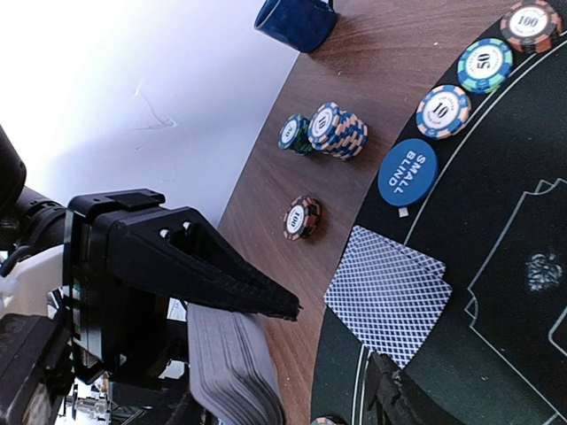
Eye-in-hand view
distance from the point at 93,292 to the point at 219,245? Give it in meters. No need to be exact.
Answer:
0.06 meters
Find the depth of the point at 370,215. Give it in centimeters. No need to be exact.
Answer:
21 centimeters
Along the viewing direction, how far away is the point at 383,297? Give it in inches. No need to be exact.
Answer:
7 inches
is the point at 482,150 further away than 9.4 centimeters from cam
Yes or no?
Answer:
Yes
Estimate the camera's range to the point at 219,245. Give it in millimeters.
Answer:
143 millimeters
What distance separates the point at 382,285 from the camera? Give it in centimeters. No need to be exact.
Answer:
18 centimeters
